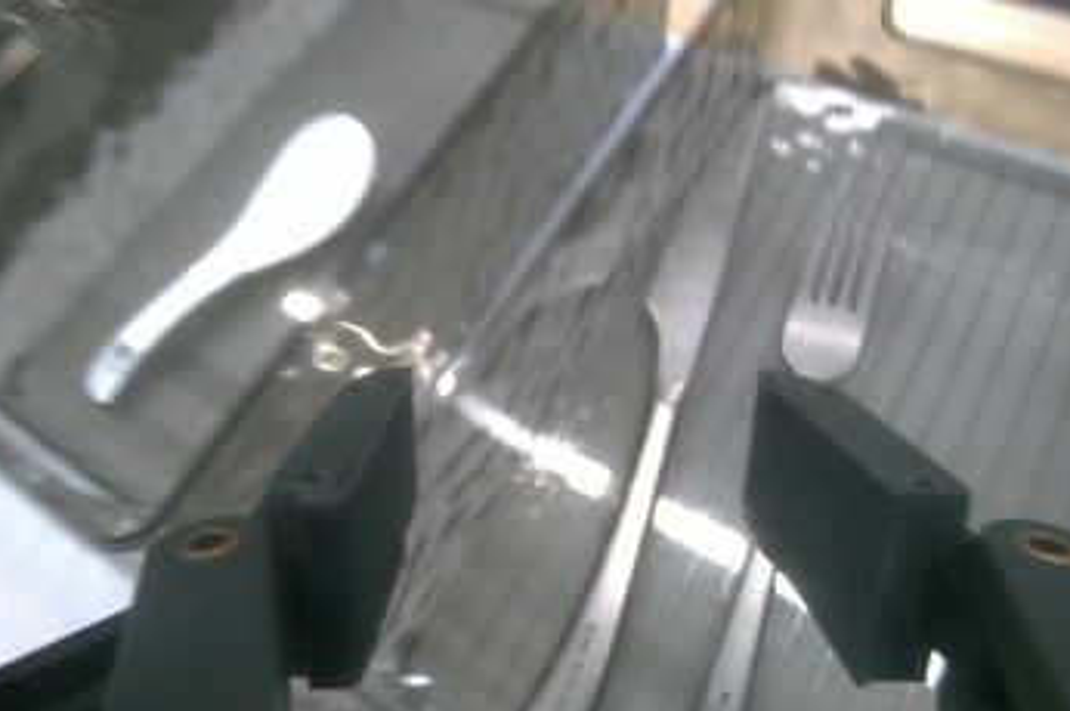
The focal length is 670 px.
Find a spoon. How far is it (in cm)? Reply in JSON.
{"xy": [252, 233], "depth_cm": 24.3}
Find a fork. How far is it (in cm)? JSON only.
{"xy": [824, 310], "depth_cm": 21.8}
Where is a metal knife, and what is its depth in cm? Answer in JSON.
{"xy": [684, 307], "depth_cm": 22.6}
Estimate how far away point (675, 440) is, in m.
0.207
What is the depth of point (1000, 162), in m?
0.233
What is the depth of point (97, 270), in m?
0.265
